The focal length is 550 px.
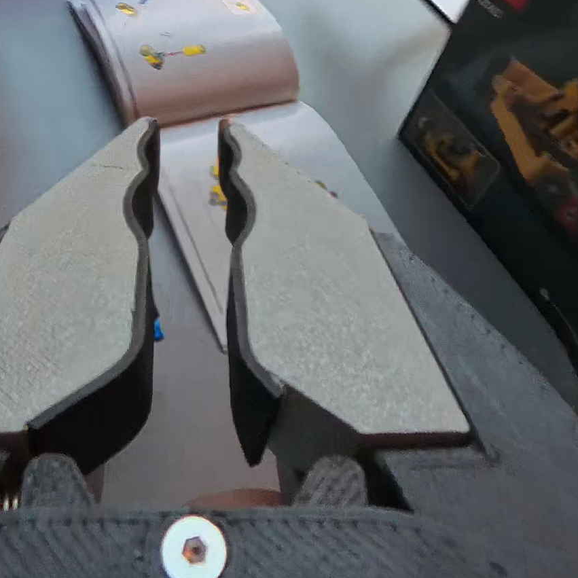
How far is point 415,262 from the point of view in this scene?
0.095 m

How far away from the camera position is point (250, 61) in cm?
27.8

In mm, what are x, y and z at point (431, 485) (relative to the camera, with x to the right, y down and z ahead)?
(14, 20, 68)

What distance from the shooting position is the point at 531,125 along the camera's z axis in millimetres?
236

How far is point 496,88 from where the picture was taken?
0.240 m

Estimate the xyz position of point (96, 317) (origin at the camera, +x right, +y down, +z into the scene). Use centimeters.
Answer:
(-2.8, 0.4, 7.7)

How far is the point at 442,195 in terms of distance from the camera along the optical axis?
0.968 ft

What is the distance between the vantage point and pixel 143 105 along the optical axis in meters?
0.254

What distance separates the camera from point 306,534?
0.058 m

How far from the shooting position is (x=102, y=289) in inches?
3.19

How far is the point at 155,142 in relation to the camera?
0.394 ft
